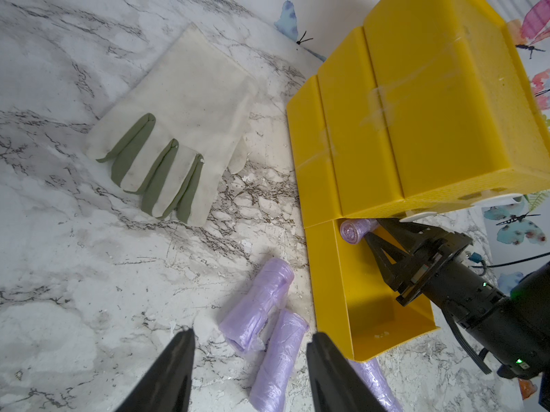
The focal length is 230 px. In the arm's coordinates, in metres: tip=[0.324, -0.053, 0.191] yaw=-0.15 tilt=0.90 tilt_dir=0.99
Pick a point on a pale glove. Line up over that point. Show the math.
Pale glove: at (179, 117)
Spot straight below the gripper: (170, 312)
Offset right in the image ≈ -0.015 m (measured in the arm's xy plane; from this camera angle, the point appears right of the landing spot)
Offset up in the image ≈ 0.217 m
Image right, in the arm's axes = (cos(yaw), sin(yaw)) = (cos(-0.15), sin(-0.15)) = (0.989, -0.149)
Image up, in the arm's axes = (-sin(yaw), cos(yaw)) = (0.149, 0.989)
Move = offset right × image right + offset up × image up = -0.015 × (0.989, -0.149) + 0.217 × (0.149, 0.989) = (0.017, 0.217) m
Target = tip + move = (0.324, -0.053) + (0.017, 0.217) = (0.341, 0.164) m
Length of the move = √(0.017² + 0.217²) = 0.218 m
Lined up before the move (within 0.02 m)? 0.218 ≥ 0.02, so no
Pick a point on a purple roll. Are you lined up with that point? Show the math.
Purple roll: at (353, 230)
Spot straight below the gripper: (170, 312)
Offset right in the image ≈ 0.253 m
Offset up in the image ≈ 0.103 m
Image right, in the arm's axes = (cos(yaw), sin(yaw)) = (cos(-0.15), sin(-0.15)) = (0.989, -0.149)
Image up, in the arm's axes = (-sin(yaw), cos(yaw)) = (0.149, 0.989)
Move = offset right × image right + offset up × image up = 0.253 × (0.989, -0.149) + 0.103 × (0.149, 0.989) = (0.266, 0.064) m
Target = tip + move = (0.324, -0.053) + (0.266, 0.064) = (0.590, 0.011) m
Length of the move = √(0.266² + 0.064²) = 0.274 m
Lined up (within 0.02 m)? 0.274 ≥ 0.02, so no
